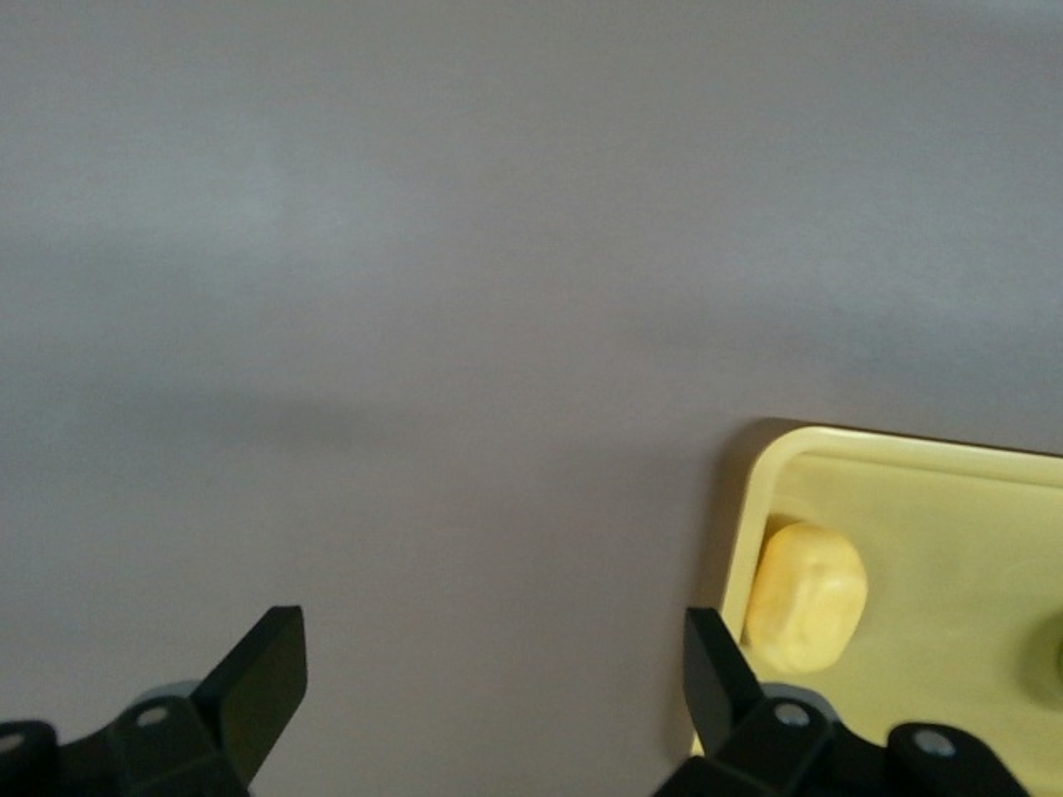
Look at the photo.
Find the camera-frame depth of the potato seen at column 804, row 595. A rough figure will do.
About 38 centimetres
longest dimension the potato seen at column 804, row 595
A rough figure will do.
About 9 centimetres
